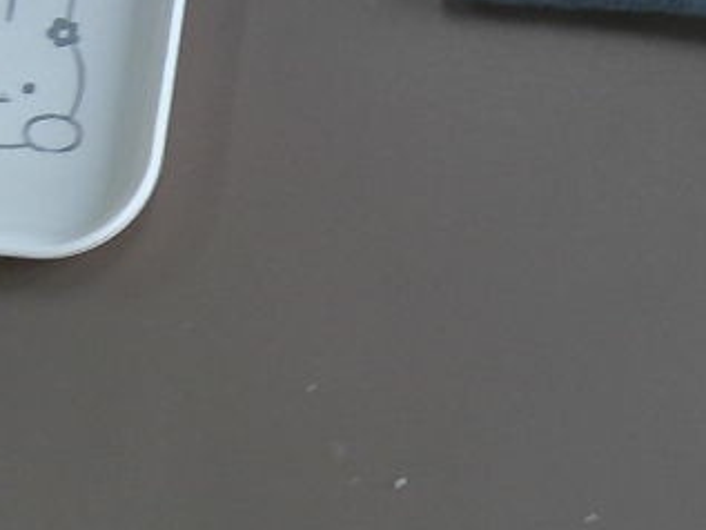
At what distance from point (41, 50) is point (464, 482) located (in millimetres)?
189

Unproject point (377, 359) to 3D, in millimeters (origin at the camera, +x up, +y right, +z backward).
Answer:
(-28, 7, -301)

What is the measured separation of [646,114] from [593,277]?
52 millimetres

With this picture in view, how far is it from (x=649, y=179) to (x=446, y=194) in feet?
0.19

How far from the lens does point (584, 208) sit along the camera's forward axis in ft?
1.01

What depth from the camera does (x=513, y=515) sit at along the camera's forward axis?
288 mm

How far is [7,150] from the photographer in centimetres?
32.3

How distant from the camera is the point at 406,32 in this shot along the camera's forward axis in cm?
32.4

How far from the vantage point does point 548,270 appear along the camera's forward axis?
30.4 centimetres

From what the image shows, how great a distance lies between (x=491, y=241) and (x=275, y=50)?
9.1 cm

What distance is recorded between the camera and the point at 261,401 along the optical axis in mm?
301

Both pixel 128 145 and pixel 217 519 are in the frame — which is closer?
pixel 217 519

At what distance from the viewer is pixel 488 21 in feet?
1.06

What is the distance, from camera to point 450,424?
0.969 feet

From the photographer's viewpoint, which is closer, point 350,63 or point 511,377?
point 511,377

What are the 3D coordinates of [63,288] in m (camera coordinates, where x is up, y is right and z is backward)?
(-0.007, -0.089, -0.313)

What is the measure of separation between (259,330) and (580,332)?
0.09m

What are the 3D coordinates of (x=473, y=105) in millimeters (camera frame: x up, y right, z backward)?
(48, 36, -317)

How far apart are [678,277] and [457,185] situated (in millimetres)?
69

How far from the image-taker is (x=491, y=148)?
1.029ft

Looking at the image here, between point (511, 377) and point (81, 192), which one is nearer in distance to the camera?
point (511, 377)
